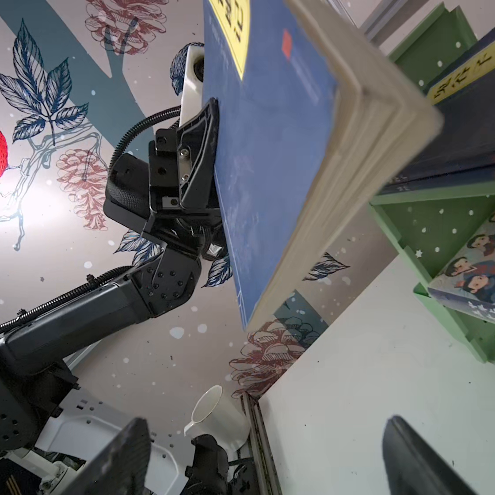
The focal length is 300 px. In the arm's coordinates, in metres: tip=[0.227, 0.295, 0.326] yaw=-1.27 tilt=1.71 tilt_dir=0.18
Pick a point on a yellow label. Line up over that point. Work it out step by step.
Yellow label: pixel (487, 59)
Spot straight below the gripper: below the picture
Offset right in the picture ~ 0.227 m
Offset up in the picture ~ 0.179 m
Picture right, in the arm's axes = (cos(yaw), sin(yaw)) = (cos(-1.27), sin(-1.27)) = (0.296, -0.955)
Picture up, in the arm's axes = (-sin(yaw), cos(yaw)) = (0.955, 0.296)
Move = offset right * picture right + offset up * picture up = 0.227 * (0.296, -0.955) + 0.179 * (0.955, 0.296) = (0.238, -0.164) m
Target = tip + move = (0.227, 0.295) + (0.238, -0.164) = (0.465, 0.131) m
Distance to move = sqrt(0.238**2 + (-0.164)**2) = 0.289 m
Lined up before the move (within 0.02 m)? 0.289 >= 0.02, so no
